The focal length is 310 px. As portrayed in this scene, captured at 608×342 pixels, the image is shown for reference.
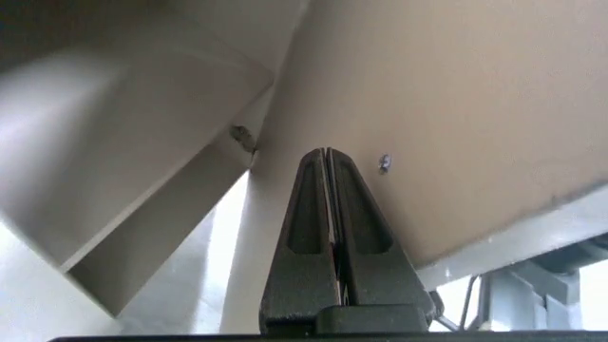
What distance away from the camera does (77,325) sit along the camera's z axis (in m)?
0.387

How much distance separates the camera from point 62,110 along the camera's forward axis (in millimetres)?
361

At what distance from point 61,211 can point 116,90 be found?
172 mm

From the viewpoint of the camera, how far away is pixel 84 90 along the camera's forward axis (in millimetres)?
384

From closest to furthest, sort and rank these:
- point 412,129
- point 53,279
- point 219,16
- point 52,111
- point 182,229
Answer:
point 412,129
point 53,279
point 52,111
point 219,16
point 182,229

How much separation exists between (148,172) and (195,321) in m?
0.421

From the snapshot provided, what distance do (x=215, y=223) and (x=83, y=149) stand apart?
0.446 metres

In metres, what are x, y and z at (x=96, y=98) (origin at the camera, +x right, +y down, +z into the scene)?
(-0.258, -0.096, 0.384)

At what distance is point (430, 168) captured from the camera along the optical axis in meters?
0.114

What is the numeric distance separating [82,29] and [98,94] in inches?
4.88

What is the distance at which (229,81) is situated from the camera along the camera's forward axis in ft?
1.561

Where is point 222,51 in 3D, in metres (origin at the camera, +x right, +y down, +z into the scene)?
(-0.128, -0.198, 0.496)

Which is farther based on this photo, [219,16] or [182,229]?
[182,229]

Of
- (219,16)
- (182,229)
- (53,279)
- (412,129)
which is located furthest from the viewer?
(182,229)

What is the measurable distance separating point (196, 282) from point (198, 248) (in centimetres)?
7.8

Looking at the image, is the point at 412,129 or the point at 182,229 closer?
the point at 412,129

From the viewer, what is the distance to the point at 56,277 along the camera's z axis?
28.1cm

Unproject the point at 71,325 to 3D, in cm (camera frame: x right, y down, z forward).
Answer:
(-28.0, 18.4, 37.0)

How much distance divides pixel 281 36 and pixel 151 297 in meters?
0.570

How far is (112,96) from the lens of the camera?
39.4cm

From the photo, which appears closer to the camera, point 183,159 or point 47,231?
point 47,231

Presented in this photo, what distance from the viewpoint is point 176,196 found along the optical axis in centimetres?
64.0

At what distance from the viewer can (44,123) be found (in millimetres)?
346
